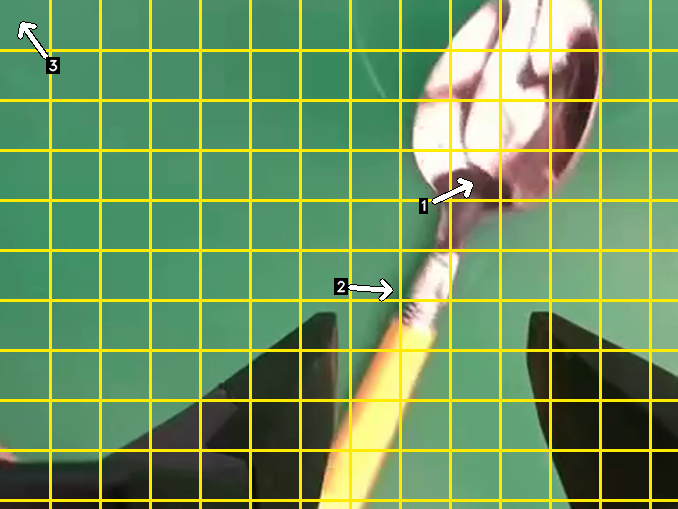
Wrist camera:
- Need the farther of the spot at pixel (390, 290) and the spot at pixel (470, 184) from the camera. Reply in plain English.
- Looks like the spot at pixel (390, 290).
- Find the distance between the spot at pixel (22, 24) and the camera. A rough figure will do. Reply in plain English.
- Roughly 16 cm.
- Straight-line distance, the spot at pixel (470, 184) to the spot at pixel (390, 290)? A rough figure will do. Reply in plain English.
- About 5 cm.
